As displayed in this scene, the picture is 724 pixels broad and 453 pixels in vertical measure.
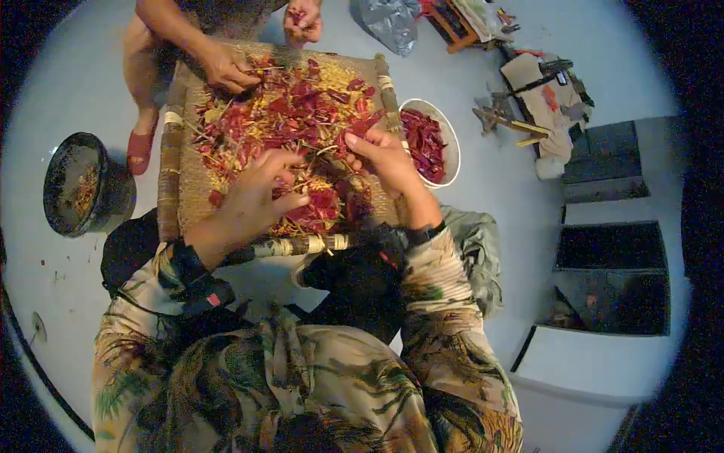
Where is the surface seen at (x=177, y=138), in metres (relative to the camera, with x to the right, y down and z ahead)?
(-0.318, -0.161, 0.327)

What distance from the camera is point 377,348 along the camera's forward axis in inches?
9.70

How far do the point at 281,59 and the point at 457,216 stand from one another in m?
0.943

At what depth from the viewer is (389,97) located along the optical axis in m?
0.578

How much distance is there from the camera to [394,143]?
12.58 inches

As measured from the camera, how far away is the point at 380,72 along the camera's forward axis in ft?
1.969

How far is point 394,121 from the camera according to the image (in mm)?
566

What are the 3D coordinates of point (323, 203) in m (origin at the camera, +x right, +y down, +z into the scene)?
(-0.050, -0.043, 0.486)

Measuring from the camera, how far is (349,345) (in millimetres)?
247

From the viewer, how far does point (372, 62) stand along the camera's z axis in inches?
23.69

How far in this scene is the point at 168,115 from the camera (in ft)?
1.009

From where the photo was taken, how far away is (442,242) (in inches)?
12.38

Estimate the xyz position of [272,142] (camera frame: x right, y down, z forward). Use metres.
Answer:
(-0.155, -0.170, 0.444)

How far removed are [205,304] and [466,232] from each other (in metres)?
0.982

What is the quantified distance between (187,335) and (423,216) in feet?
1.139
